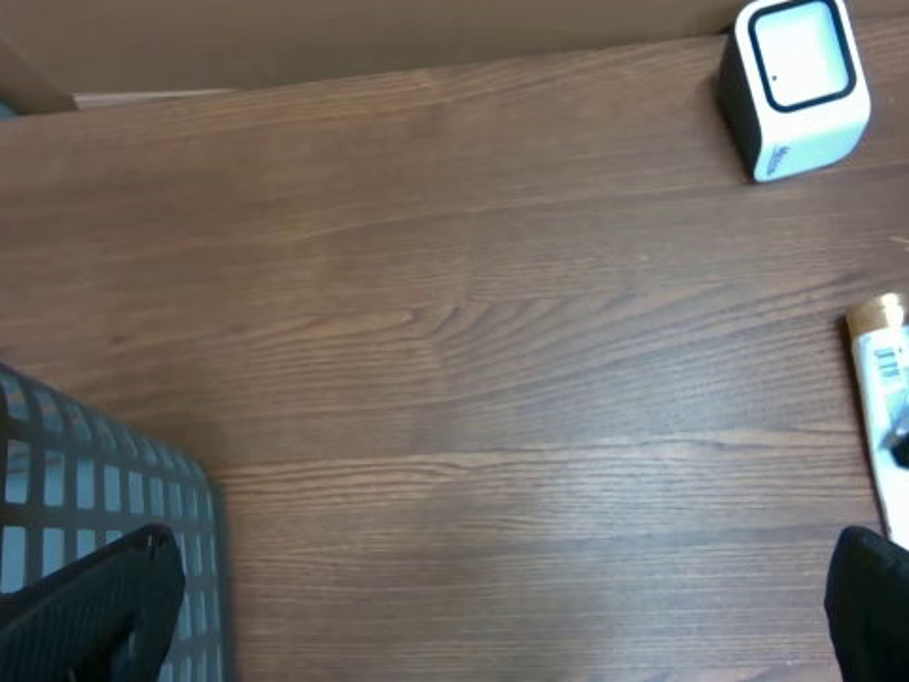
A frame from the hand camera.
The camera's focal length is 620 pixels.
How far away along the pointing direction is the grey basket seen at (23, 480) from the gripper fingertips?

144 millimeters

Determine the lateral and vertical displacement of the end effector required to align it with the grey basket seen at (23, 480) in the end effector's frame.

left 209 millimeters, then down 101 millimeters

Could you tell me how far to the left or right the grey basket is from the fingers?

left 209 millimeters

